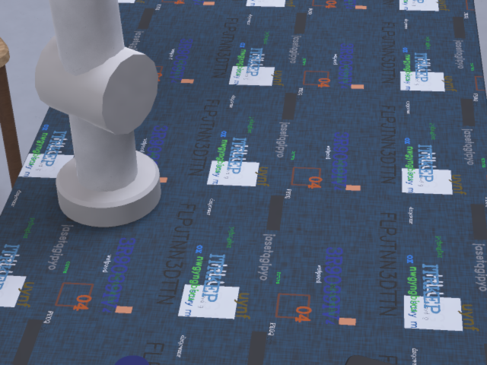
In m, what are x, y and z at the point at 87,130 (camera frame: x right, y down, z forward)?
(-0.170, -0.057, 1.247)

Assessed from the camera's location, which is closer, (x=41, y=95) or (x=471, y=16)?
(x=41, y=95)

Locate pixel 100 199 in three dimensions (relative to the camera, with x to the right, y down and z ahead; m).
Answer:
(-0.160, 0.019, 1.281)

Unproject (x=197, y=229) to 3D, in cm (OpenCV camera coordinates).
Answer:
(-5.2, 5.3, 129.0)

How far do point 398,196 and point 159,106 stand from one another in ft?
1.18

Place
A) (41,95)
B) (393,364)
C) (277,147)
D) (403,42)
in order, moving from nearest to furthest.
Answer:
1. (393,364)
2. (41,95)
3. (277,147)
4. (403,42)

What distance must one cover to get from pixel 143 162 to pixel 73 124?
0.378 ft

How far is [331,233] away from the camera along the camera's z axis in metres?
1.28

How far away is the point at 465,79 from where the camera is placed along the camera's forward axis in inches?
60.69

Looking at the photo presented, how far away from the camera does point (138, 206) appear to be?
129.2cm

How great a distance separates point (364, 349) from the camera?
112.8cm

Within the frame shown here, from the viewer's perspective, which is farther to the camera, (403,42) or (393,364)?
(403,42)

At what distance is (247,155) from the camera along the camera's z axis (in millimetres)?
1407

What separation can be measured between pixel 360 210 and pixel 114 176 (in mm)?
284

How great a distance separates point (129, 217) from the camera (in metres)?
1.29

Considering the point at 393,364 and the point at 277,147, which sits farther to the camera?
the point at 277,147

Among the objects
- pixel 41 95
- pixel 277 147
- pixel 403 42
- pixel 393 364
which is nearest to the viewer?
pixel 393 364

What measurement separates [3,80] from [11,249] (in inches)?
36.19

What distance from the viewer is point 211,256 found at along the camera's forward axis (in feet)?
4.10

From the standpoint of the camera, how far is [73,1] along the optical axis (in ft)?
3.76

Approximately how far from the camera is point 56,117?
58.60 inches

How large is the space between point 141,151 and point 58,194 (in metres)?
0.15

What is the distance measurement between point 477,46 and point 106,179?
0.62 metres
